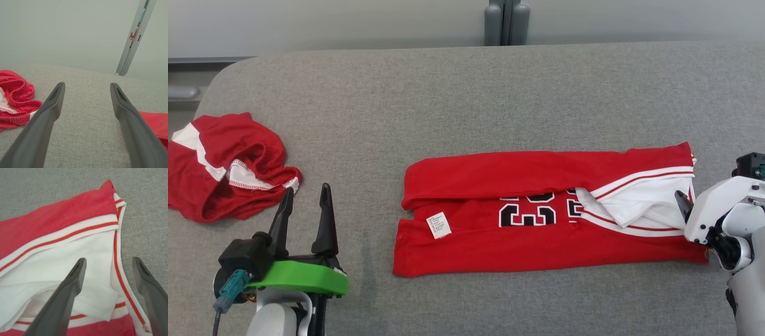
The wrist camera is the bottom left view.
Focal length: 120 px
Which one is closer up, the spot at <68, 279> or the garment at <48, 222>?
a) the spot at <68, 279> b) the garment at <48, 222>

a

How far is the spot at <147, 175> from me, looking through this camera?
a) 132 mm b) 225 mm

a

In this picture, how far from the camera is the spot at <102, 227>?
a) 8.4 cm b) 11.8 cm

b

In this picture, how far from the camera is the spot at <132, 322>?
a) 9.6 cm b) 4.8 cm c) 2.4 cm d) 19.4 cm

a

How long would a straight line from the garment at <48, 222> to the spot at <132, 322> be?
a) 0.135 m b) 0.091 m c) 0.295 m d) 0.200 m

a

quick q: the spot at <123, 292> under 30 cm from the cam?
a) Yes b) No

a

